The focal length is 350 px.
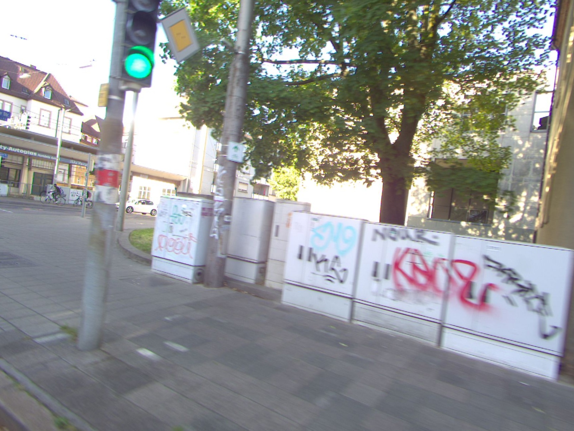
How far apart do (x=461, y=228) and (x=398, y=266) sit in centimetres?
2014

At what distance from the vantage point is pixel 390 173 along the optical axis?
25.0 feet

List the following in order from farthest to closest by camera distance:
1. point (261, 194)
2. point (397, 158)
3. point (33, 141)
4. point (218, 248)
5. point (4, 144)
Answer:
point (261, 194)
point (33, 141)
point (4, 144)
point (397, 158)
point (218, 248)

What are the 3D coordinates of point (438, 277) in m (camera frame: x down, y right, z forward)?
(0.73, 1.86, 4.24)

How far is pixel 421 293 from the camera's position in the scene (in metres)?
4.33

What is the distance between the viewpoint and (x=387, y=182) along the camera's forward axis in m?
9.06

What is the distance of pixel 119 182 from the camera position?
3.23m

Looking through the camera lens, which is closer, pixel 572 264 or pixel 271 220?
pixel 572 264

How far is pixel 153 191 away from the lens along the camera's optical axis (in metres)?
50.0

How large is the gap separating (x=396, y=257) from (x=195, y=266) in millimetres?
3390

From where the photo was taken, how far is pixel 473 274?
4.05 metres

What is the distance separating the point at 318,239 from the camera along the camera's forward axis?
17.0 ft

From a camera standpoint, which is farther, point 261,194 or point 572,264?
point 261,194

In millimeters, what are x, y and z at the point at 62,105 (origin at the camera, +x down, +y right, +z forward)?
(-16340, -34510, 56360)

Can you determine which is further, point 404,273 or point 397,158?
point 397,158

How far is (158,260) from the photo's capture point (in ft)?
21.7

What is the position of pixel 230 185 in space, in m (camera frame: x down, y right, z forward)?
(-0.48, -0.93, 5.93)

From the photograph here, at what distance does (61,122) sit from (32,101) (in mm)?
4599

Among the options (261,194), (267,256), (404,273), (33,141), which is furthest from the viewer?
(261,194)

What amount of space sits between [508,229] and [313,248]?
20.2 meters

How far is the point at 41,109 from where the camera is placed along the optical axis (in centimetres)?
5311

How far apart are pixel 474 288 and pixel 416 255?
0.75 metres

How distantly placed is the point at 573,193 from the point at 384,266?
9.95 feet
